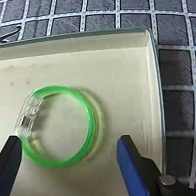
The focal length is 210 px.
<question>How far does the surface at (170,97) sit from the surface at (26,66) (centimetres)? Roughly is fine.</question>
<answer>16</answer>
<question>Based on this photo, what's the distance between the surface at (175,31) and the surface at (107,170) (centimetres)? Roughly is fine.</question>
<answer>16</answer>
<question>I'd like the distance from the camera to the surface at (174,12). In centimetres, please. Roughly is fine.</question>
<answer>21</answer>
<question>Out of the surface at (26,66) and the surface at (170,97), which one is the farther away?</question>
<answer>surface at (26,66)</answer>
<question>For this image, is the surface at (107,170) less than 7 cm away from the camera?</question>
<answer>No.</answer>
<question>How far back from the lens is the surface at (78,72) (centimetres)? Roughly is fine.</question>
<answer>21</answer>
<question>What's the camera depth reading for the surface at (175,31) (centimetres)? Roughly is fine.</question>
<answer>21</answer>
